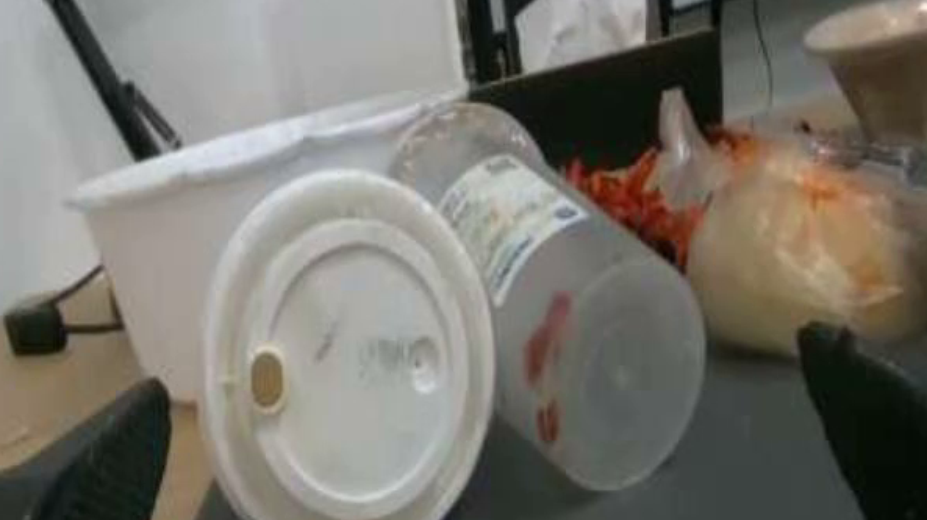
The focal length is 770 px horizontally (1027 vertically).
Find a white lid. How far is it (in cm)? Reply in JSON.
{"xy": [350, 331], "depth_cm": 21.6}
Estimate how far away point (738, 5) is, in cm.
254.8
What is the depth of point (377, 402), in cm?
21.8
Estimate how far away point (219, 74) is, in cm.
76.6
